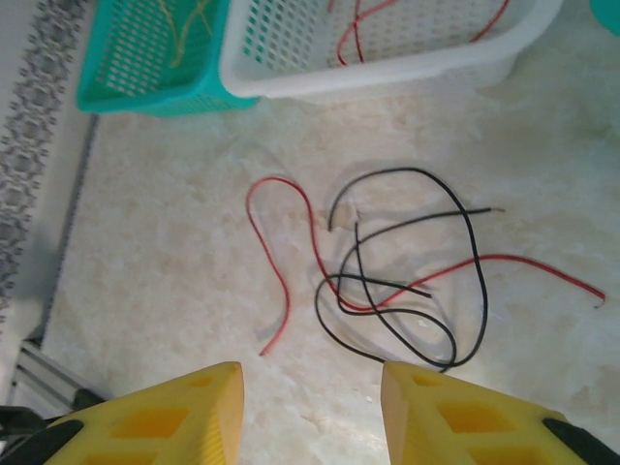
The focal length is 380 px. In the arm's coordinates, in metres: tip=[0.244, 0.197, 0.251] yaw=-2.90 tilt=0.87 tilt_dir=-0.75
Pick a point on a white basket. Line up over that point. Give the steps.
White basket: at (278, 53)
Going straight down, the gripper lands at: (482, 346)
Offset right in the picture: about -0.149 m
Offset up in the picture: about 0.281 m
Picture right, in the arm's axes = (cos(yaw), sin(yaw)) = (cos(-2.90), sin(-2.90)) = (-0.971, -0.239)
Picture up, in the arm's axes = (-sin(yaw), cos(yaw)) = (0.239, -0.971)
Move = offset right * picture right + offset up * picture up = -0.149 * (-0.971, -0.239) + 0.281 * (0.239, -0.971) = (0.212, -0.237) m
New position = tip + move = (0.244, 0.197) + (0.212, -0.237) = (0.456, -0.040) m
Length of the move = sqrt(0.212^2 + (-0.237)^2) = 0.318 m
Lined up before the move (within 0.02 m)? 0.318 >= 0.02, so no
